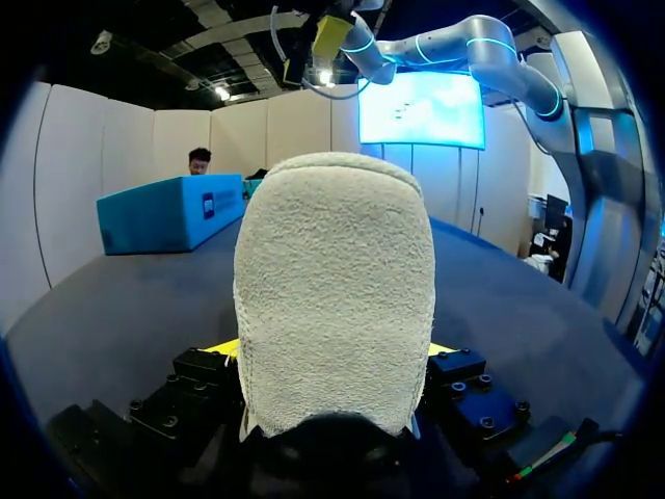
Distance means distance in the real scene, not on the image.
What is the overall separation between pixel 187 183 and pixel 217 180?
0.478 feet

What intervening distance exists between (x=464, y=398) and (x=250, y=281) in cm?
7.3

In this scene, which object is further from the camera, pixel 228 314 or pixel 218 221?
pixel 218 221

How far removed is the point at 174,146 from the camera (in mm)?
1783

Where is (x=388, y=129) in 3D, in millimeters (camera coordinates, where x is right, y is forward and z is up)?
(470, 1547, 1025)

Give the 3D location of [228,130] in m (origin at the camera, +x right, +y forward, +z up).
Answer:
(-1.245, 2.153, 1.510)

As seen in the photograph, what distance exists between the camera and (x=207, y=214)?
42.0 cm

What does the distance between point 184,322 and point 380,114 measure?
1918 millimetres

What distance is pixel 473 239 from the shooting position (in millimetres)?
444

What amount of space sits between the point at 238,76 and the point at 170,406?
215.70 inches

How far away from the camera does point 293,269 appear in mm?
49

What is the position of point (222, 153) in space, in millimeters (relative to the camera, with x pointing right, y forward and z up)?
(-1310, 2243, 1235)

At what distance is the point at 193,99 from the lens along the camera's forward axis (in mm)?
3278

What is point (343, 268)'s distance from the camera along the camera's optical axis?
0.161 feet

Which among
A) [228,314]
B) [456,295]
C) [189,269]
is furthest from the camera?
[189,269]

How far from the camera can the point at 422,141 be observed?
1.421m

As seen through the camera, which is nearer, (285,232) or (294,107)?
(285,232)

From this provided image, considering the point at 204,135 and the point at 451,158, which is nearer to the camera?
the point at 451,158

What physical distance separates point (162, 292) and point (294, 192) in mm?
265

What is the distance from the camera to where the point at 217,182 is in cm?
46.4

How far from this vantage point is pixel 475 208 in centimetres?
203.5

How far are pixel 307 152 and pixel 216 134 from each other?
125.2 centimetres

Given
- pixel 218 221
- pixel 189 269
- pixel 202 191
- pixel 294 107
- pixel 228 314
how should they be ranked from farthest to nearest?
pixel 294 107, pixel 218 221, pixel 202 191, pixel 189 269, pixel 228 314
